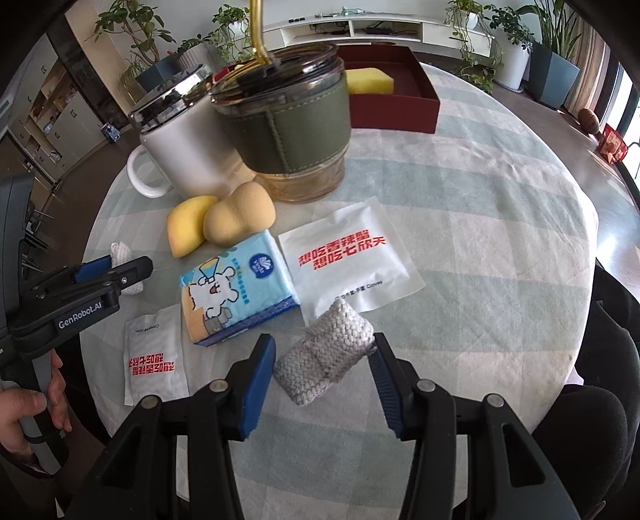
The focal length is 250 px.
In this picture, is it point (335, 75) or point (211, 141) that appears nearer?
point (335, 75)

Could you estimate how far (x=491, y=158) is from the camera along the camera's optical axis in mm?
182

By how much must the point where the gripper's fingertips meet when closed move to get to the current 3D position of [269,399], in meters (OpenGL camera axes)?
(-0.033, -0.039, -0.007)

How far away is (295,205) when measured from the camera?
0.627 feet

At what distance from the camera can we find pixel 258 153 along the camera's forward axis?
0.438 ft

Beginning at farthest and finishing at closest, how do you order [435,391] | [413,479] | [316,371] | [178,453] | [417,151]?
[417,151] > [178,453] > [316,371] > [435,391] > [413,479]

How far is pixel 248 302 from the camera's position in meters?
0.135

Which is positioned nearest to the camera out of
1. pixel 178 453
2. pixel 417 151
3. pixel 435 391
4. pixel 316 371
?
pixel 435 391

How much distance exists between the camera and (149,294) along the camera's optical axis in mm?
184

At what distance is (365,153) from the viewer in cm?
20.3

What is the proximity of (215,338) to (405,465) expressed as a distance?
14.1 cm

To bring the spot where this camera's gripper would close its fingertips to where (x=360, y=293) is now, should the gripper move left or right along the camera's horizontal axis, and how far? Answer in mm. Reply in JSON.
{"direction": "right", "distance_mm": 23}

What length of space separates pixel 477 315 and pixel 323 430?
120 mm

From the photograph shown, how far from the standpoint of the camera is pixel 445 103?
0.755 ft

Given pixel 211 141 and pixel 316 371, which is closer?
pixel 316 371

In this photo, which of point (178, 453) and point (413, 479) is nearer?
point (413, 479)

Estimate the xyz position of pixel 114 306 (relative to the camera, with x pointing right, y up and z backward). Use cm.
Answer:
(-13.7, -1.9, -11.9)

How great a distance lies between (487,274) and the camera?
0.469 feet

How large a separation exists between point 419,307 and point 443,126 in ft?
0.690

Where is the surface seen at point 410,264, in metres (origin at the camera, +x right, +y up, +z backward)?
(0.060, 0.009, -0.156)

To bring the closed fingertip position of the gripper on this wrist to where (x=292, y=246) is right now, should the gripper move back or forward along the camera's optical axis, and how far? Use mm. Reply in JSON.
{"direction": "forward", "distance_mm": 44}

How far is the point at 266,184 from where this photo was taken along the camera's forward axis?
17.7cm

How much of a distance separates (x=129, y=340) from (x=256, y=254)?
0.153 meters

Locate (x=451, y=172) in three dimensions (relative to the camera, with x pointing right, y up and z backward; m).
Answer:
(0.116, 0.093, -0.181)

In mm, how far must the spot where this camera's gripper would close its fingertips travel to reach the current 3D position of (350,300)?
34

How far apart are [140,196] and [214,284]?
235 millimetres

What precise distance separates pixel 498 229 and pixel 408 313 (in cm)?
10.6
